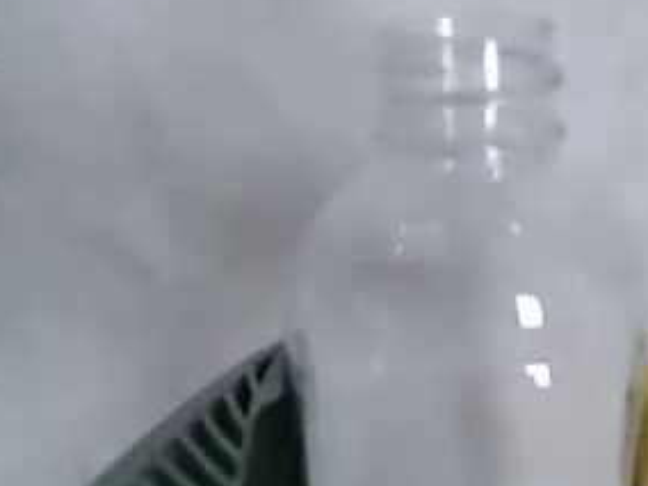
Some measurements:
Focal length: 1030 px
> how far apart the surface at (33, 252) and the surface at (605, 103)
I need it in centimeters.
9.3
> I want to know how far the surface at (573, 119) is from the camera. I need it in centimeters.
15.5
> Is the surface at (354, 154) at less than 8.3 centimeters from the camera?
nope
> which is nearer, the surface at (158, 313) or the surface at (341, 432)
surface at (341, 432)
